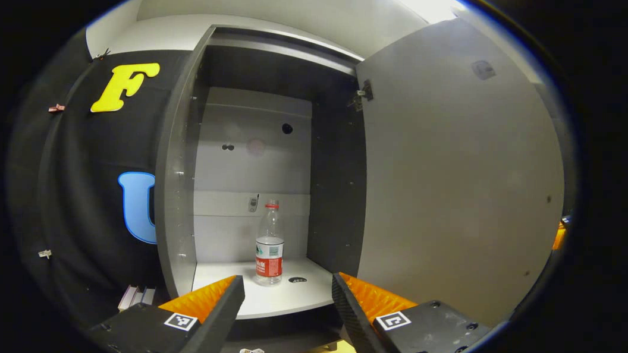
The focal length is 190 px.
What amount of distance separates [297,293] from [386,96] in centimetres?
51.2

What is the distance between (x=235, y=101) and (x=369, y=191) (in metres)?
0.492

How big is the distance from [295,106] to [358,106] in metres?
0.274

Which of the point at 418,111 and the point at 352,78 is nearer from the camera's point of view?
the point at 418,111

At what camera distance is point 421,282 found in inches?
8.95

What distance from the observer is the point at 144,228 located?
0.453 m

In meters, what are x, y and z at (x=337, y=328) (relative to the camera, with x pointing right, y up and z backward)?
(0.086, -0.455, -0.352)

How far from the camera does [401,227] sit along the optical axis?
0.294 metres

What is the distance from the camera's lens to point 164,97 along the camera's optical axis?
0.542 m

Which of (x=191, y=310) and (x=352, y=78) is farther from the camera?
(x=352, y=78)

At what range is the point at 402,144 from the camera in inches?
12.38

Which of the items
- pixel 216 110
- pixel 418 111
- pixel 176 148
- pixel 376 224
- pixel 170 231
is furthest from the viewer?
pixel 216 110

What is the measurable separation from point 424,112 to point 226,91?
1.827 feet

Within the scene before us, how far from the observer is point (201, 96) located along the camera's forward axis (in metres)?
0.380

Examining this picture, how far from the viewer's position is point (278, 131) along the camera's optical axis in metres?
0.588

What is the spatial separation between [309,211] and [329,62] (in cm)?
50.0

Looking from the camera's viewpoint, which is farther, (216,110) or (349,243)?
(216,110)

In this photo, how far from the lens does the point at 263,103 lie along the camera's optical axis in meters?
0.569

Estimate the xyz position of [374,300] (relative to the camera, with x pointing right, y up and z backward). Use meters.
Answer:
(0.044, -0.090, -0.096)

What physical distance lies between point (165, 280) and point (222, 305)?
0.571 ft

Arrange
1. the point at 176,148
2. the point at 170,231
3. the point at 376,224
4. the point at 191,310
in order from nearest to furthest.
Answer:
the point at 191,310
the point at 170,231
the point at 176,148
the point at 376,224

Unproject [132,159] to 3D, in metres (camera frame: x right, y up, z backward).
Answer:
(-0.650, 0.086, -0.456)

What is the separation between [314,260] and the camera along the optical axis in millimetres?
549
